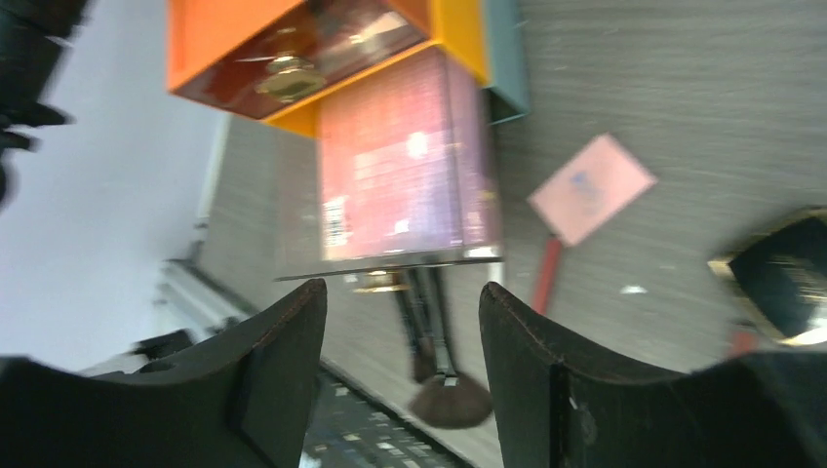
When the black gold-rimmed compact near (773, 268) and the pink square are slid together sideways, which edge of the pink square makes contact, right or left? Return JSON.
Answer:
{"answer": "right"}
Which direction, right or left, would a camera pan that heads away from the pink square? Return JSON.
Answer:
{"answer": "left"}
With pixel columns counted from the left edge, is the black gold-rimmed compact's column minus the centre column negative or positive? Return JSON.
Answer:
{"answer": "positive"}
